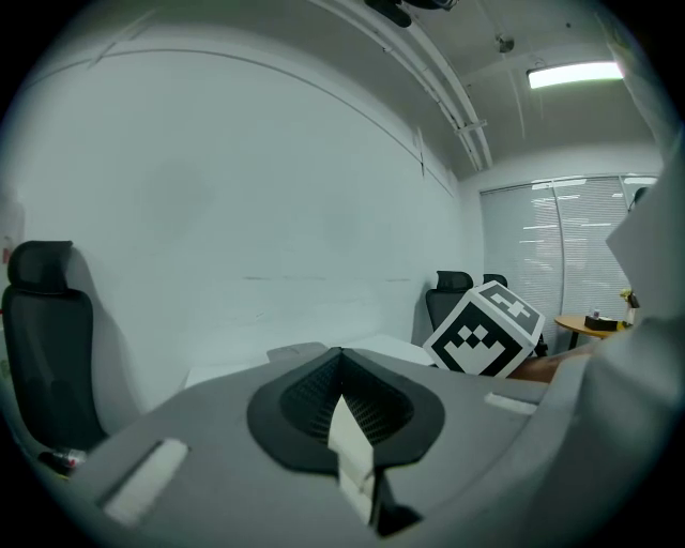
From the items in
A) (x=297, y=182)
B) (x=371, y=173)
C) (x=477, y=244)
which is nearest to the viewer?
(x=297, y=182)

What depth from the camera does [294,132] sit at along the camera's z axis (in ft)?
1.893

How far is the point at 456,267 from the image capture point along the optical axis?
1.844m

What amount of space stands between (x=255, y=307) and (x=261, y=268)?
14.4 centimetres

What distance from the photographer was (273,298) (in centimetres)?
56.8

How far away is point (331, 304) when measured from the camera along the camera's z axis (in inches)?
28.41

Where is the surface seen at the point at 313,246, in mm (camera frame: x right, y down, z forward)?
(-124, -105, 662)

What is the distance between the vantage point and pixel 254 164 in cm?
49.6

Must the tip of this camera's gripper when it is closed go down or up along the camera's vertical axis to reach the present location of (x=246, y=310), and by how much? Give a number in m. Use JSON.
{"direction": "down", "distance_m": 0.084}

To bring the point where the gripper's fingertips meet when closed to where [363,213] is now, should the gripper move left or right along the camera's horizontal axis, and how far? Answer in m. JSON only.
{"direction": "right", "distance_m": 0.102}

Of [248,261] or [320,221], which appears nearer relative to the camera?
[248,261]

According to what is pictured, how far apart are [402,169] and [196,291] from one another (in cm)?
142.7

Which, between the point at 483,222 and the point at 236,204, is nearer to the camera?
the point at 236,204

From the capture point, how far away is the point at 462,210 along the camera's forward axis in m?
2.123

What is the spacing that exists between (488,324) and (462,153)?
3.477 meters

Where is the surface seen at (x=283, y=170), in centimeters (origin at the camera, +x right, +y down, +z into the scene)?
(-24.0, -40.7, 56.6)

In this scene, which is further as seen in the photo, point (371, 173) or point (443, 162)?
point (443, 162)

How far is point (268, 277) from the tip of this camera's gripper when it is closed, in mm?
527

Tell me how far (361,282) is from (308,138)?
75.2 cm

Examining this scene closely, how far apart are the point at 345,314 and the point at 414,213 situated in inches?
37.24

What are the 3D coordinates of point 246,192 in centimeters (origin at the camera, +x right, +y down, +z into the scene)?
(-34.3, -28.5, 49.3)

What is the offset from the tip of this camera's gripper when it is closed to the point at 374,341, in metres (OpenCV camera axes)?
(0.154, 0.313, 0.683)

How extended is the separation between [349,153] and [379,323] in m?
0.992

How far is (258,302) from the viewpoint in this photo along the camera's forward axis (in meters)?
0.534

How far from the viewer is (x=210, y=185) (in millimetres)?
413

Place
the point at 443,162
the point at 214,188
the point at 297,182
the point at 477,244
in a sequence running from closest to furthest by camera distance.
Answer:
the point at 214,188, the point at 297,182, the point at 443,162, the point at 477,244

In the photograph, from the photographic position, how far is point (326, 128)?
675mm
